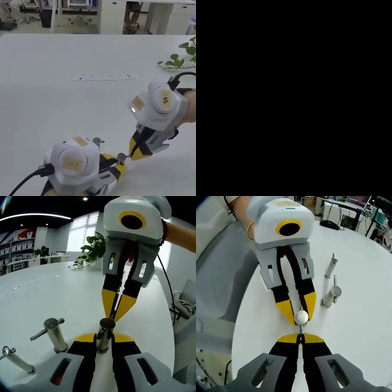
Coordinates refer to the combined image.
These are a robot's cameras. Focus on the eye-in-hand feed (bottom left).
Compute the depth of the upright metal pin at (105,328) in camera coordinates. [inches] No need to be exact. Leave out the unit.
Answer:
4
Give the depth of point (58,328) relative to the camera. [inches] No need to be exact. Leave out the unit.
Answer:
3
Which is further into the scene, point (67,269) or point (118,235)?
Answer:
point (67,269)
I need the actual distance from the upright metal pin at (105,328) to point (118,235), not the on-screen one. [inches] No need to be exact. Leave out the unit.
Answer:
5
